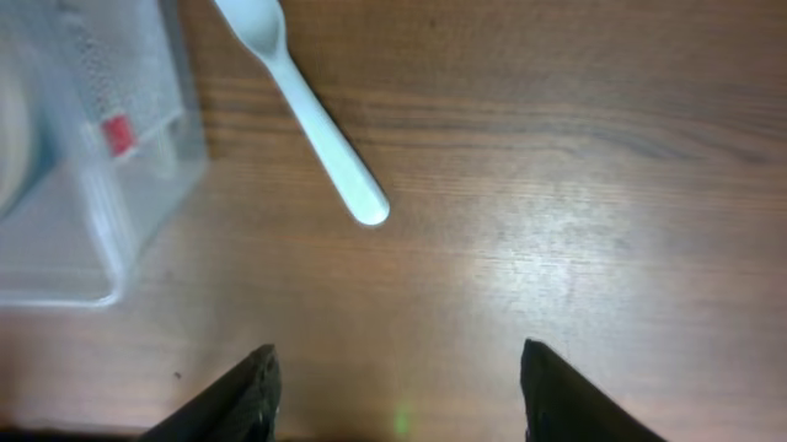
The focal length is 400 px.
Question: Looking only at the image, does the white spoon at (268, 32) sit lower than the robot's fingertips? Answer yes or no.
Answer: no

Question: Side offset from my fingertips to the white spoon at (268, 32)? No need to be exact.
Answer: 6cm to the left

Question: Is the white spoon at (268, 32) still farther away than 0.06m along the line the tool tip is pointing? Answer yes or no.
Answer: yes

